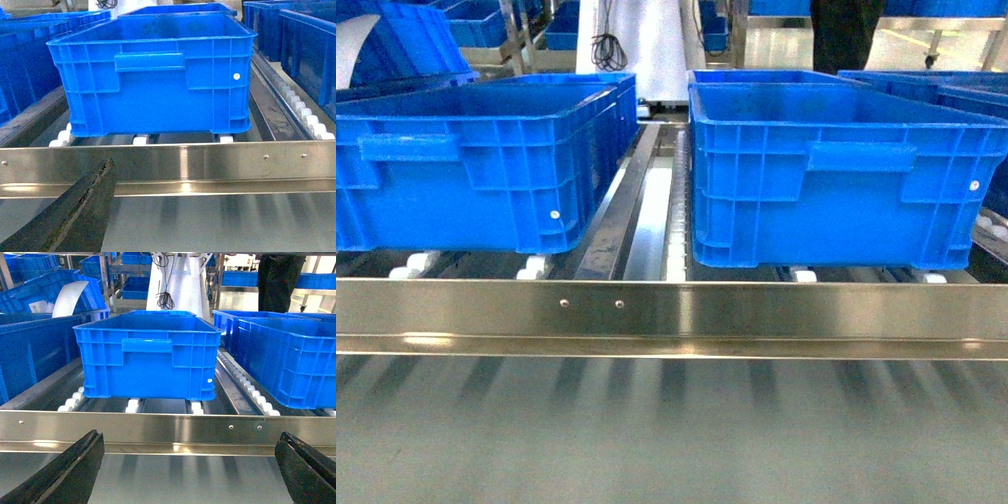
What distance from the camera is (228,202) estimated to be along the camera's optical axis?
799mm

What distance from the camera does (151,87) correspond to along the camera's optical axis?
0.442 metres

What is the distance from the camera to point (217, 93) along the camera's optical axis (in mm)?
440

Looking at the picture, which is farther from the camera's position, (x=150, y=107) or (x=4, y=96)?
(x=4, y=96)

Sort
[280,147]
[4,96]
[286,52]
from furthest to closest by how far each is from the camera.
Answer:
[286,52] → [4,96] → [280,147]

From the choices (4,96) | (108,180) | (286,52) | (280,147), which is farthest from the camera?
(286,52)

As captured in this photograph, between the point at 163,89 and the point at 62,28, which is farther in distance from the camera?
the point at 62,28

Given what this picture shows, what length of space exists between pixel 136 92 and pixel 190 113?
0.304 ft

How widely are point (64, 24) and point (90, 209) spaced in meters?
0.820

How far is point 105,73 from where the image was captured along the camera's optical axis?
43.8cm

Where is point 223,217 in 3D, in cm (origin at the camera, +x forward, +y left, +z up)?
(76.1, -15.3, -25.2)

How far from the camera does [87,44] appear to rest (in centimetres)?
41.7

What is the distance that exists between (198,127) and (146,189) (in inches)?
5.19

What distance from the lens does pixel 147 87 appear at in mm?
443

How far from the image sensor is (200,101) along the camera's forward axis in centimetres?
44.7

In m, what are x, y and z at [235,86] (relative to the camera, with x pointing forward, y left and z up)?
(0.432, -0.105, 0.062)

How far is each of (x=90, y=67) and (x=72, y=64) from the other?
2.7cm

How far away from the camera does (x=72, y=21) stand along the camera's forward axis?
2.774 ft

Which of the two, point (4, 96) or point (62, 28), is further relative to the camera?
point (62, 28)

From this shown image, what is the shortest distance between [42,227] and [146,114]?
0.398 metres

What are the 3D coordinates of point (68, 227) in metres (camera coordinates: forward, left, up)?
(0.074, 0.025, -0.026)

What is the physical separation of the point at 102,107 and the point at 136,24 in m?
0.439

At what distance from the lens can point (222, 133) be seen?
0.467 metres
